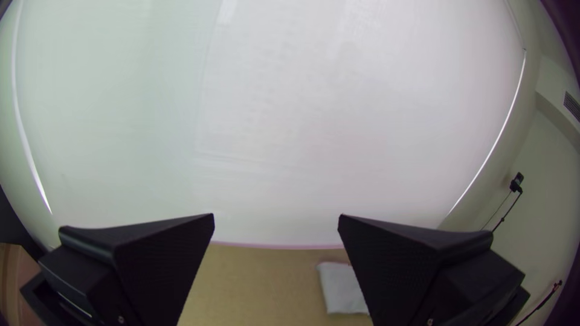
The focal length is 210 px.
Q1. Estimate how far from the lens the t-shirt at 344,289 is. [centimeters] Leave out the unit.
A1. 53.8

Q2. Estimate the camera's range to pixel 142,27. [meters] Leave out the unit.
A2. 0.239

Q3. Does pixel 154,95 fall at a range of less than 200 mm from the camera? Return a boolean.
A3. False

